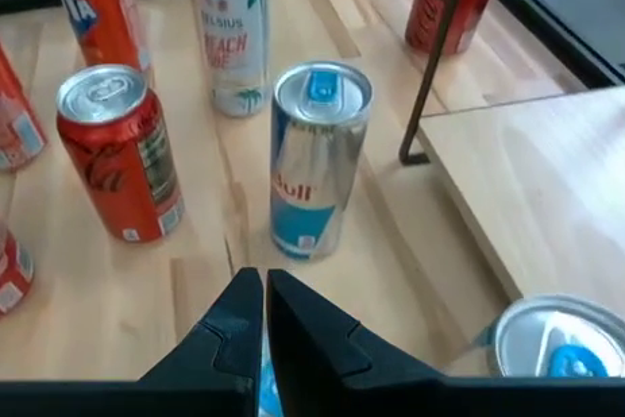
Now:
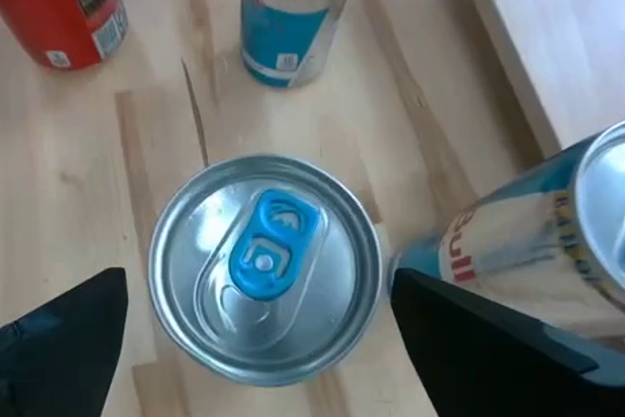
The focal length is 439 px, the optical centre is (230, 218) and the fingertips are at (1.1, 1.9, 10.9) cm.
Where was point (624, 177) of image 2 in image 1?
[533, 337]
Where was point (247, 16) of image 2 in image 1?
[275, 209]
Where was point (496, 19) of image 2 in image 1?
[467, 209]
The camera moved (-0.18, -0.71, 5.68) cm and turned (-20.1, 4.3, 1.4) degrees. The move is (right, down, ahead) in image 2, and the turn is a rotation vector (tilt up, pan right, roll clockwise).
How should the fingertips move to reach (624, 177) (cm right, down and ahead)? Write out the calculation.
Match in image 1: (533, 337)
Lens distortion: small
With the camera's turn undone = (533, 337) rotated by (20.1, -4.3, -1.4) degrees = (480, 172)
Disparity in x = 480 - 624 = -144 px
Pixels from centre = 480 - 230 = 250 px
Depth = (focal length * move right - pixels from centre * move ahead) / disparity = (439 * (-0.18) - 250 * 5.68) / (-144) = (-79.02 - 1420) / (-144) = -1499.02 / (-144) = 10.4 cm
Right of the camera ≈ 9.5 cm
Down from the camera ≈ -1.0 cm
Offset = (right, down, depth) - fingertips = (9.5, -1.0, 10.4) - (1.1, 1.9, 10.9) = (8.4, -2.9, -0.5) cm
If I closed now, would that point be between the fingertips? no
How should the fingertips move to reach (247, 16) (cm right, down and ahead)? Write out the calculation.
Match in image 1: (275, 209)
Lens distortion: small
With the camera's turn undone = (275, 209) rotated by (20.1, -4.3, -1.4) degrees = (241, 47)
Disparity in y = 47 - 16 = 31 px
Pixels from centre = 47 - 218 = -171 px
Depth = (focal length * move down - pixels from centre * move ahead) / disparity = (439 * (-0.71) - (-171) * 5.68) / 31 = (-311.69 - (-971.28)) / 31 = 659.59 / 31 = 21.3 cm
Right of the camera = (x - centre x) * depth / focal length = (247 - 230) * 21.3 / 439 = 0.8 cm
Down from the camera = (y - centre y) * depth / focal length = (16 - 218) * 21.3 / 439 = -9.8 cm
Offset = (right, down, depth) - fingertips = (0.8, -9.8, 21.3) - (1.1, 1.9, 10.9) = (-0.3, -11.7, 10.4) cm
If I closed now, would that point be between the fingertips? no
